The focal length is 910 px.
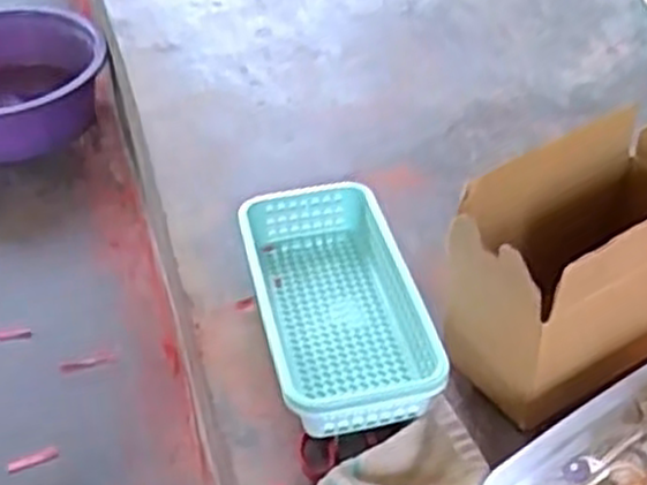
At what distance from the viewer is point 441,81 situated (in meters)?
1.064

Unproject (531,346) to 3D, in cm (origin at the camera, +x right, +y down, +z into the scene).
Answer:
(14.9, 7.5, 64.9)

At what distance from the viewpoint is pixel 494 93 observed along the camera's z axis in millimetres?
1054

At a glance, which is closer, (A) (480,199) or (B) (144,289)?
(A) (480,199)

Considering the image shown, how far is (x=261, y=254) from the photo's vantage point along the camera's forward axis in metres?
0.872

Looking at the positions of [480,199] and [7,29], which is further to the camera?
[7,29]

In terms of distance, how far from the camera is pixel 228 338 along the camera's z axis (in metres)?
0.791

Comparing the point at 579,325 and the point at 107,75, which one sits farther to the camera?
the point at 107,75

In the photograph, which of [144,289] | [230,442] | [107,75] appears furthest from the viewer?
[107,75]

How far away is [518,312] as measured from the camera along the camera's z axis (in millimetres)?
637

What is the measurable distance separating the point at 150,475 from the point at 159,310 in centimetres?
19.6

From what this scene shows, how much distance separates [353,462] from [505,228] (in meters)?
0.209

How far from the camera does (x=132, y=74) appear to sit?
3.529 ft

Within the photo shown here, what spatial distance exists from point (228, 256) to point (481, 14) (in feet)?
1.789

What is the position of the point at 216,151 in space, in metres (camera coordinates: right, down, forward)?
(-0.116, -0.099, 0.988)

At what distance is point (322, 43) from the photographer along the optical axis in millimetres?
1166

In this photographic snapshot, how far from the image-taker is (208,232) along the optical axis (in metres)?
0.874

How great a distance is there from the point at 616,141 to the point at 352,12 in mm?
584

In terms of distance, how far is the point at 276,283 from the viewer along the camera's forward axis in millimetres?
824

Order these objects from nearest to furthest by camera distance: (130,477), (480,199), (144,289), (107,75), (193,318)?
1. (480,199)
2. (193,318)
3. (130,477)
4. (144,289)
5. (107,75)

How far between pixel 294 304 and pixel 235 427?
12.4cm

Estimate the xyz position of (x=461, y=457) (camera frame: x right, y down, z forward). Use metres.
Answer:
(0.108, 0.169, 0.707)

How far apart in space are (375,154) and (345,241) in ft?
0.442
